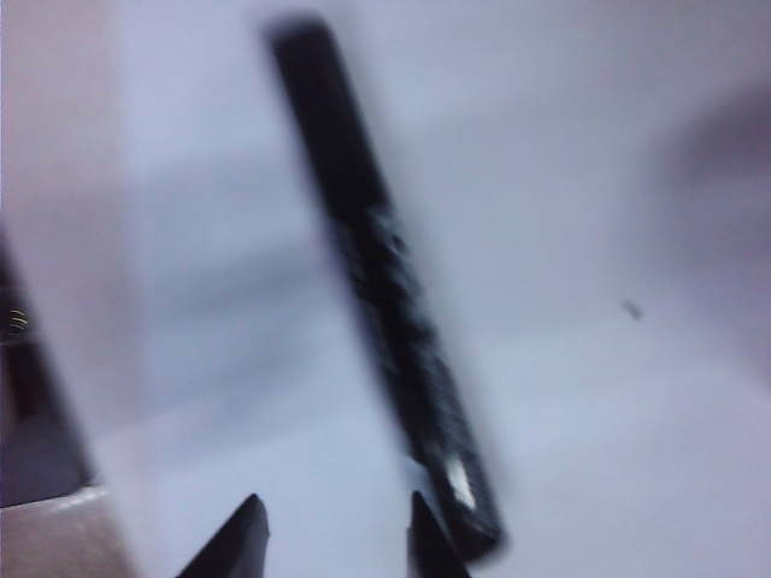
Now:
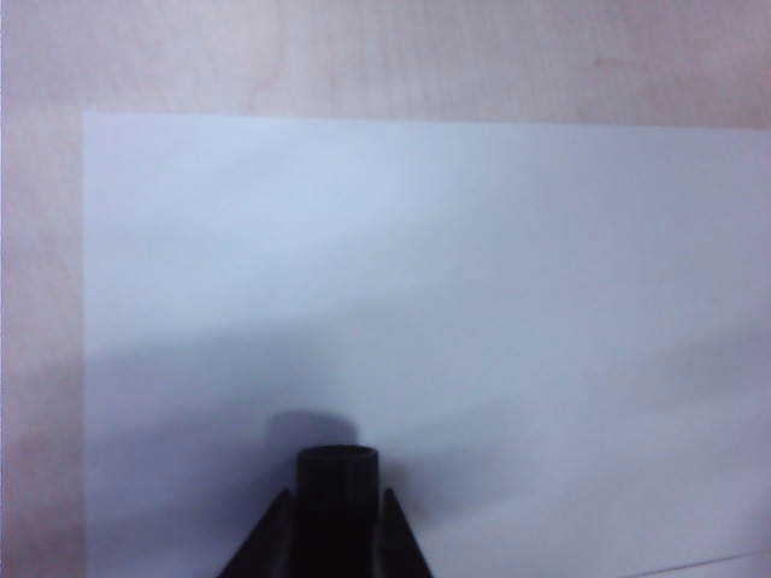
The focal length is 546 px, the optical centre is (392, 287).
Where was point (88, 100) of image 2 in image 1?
out of view
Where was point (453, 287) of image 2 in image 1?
out of view
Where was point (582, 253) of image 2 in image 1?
out of view
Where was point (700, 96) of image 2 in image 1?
out of view
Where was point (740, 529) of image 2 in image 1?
[647, 146]
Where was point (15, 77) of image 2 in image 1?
out of view
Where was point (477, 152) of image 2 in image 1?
out of view
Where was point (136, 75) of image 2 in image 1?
out of view
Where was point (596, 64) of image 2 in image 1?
out of view
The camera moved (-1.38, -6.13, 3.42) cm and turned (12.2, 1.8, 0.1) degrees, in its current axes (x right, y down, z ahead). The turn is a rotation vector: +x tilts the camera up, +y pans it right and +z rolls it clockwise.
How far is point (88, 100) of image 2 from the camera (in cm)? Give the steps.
Match in image 1: out of view, so can't triangulate
Depth ≈ 10.5 cm
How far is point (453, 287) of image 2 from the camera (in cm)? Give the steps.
Match in image 1: out of view, so can't triangulate
Depth ≈ 11.7 cm
